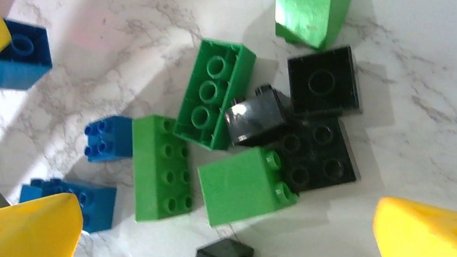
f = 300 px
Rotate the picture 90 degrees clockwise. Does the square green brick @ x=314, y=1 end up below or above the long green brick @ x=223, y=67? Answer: Below
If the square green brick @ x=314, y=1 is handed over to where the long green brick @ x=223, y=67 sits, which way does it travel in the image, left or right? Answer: Left
